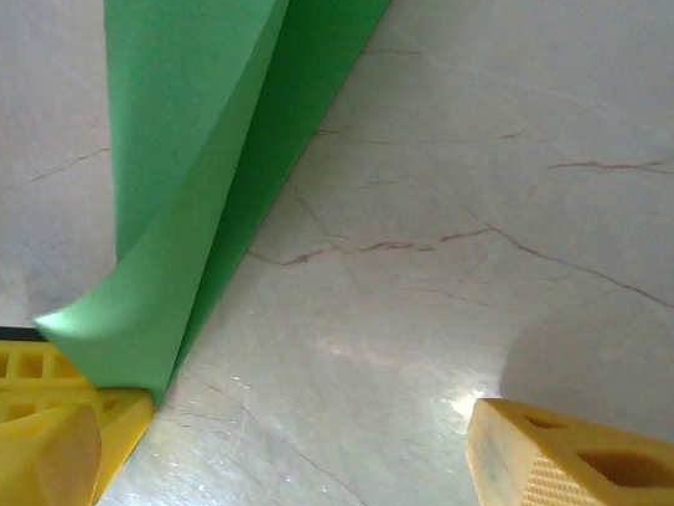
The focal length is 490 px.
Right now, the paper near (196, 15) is 10.0 centimeters from the gripper tips.
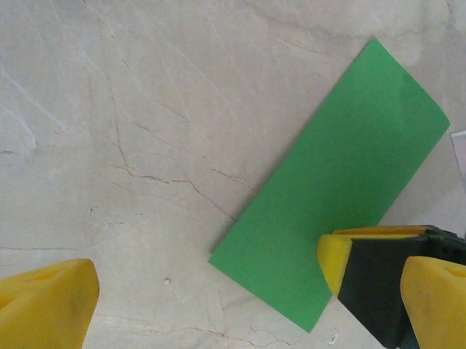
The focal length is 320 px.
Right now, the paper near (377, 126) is 19.1 centimeters from the gripper tips.
